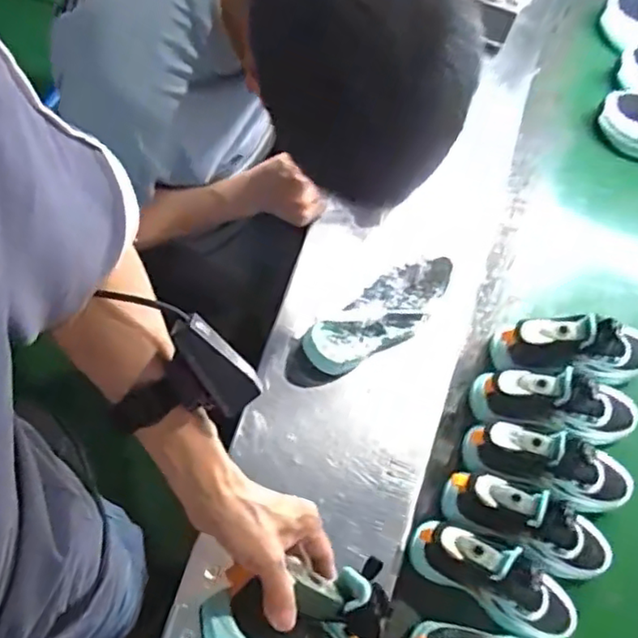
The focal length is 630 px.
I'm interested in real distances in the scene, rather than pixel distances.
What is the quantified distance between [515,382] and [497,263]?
0.21 m

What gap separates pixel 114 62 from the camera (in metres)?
0.65

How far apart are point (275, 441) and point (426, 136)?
0.39 meters

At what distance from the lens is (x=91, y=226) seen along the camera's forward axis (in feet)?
1.13

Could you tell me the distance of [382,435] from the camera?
0.80 meters

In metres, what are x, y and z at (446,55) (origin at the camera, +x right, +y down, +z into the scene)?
(0.089, -0.192, 0.534)

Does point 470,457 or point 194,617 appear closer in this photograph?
point 194,617

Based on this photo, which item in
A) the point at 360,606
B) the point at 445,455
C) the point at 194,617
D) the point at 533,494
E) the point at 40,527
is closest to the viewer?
the point at 40,527

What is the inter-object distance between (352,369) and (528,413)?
22.0cm

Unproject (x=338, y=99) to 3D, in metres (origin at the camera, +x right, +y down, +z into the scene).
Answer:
(0.011, -0.186, 0.598)

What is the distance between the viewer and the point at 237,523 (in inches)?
16.42

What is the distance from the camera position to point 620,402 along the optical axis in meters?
0.86

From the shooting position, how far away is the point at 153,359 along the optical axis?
0.42m

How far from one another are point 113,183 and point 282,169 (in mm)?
483

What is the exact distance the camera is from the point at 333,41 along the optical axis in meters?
0.56

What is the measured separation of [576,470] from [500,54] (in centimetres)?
64.2

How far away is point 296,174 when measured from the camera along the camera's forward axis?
0.83m

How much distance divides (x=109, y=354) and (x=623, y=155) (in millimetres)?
910

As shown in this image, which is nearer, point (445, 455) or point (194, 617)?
point (194, 617)

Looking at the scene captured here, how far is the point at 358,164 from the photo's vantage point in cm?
63.8

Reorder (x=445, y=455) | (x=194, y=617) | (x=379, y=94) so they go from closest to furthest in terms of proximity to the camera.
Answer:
(x=379, y=94) → (x=194, y=617) → (x=445, y=455)

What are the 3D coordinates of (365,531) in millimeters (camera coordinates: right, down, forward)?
(55, 266, 763)

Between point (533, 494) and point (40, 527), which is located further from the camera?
point (533, 494)
